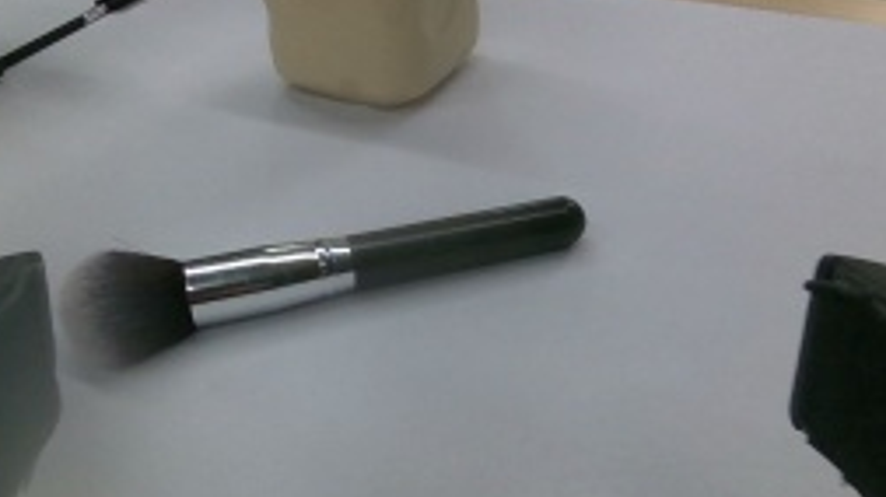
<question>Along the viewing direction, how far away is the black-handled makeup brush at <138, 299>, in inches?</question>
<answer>Roughly 8.7 in.</answer>
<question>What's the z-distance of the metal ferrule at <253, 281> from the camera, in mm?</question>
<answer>229 mm or so.</answer>
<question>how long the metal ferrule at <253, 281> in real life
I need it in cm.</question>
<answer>I make the metal ferrule at <253, 281> about 4.9 cm.</answer>
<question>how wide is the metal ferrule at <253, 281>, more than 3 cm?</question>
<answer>Nope.</answer>
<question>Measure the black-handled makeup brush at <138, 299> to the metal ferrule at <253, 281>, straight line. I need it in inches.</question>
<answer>Close to 1.3 in.</answer>
